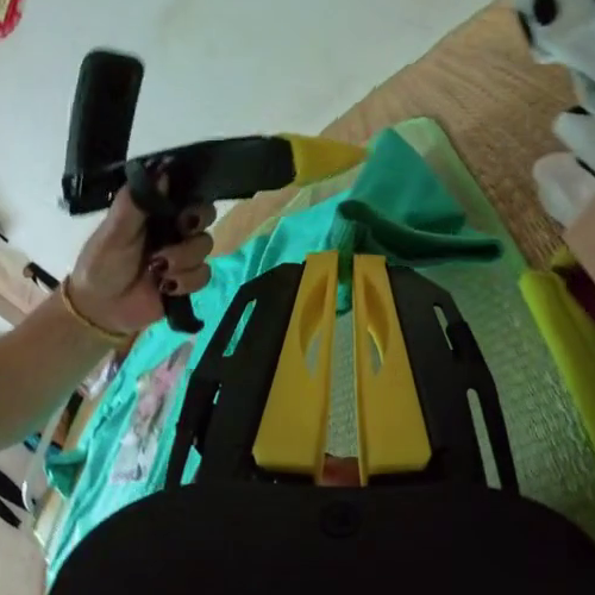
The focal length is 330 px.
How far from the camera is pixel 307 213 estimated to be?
1.586 ft

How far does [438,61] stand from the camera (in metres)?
0.515

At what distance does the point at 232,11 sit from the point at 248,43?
0.092m

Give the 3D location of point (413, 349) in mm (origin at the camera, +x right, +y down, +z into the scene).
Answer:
(29, 13, 80)

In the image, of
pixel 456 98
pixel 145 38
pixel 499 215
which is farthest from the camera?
pixel 145 38

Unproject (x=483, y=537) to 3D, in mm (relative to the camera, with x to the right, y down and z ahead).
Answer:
(29, 41, 42)

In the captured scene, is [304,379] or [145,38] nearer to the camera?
[304,379]

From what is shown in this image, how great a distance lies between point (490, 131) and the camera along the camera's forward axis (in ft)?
0.957

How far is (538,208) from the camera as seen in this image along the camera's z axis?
0.203 m

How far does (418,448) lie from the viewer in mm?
62

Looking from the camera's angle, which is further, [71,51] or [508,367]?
[71,51]

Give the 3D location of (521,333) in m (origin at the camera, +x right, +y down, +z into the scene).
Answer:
(0.133, 0.024, 0.171)

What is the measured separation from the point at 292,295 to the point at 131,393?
76.2 centimetres

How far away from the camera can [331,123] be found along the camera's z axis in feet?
2.547

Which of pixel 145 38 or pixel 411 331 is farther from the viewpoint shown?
pixel 145 38

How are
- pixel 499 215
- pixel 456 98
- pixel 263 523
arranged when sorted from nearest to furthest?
pixel 263 523
pixel 499 215
pixel 456 98

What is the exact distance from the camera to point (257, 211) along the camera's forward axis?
0.775 metres

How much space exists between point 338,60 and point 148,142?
2.013 feet

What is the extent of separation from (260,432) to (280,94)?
0.872 m

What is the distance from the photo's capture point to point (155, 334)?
0.852m

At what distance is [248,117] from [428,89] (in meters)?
0.509

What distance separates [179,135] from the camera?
2.874ft

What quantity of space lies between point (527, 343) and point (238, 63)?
0.869 meters
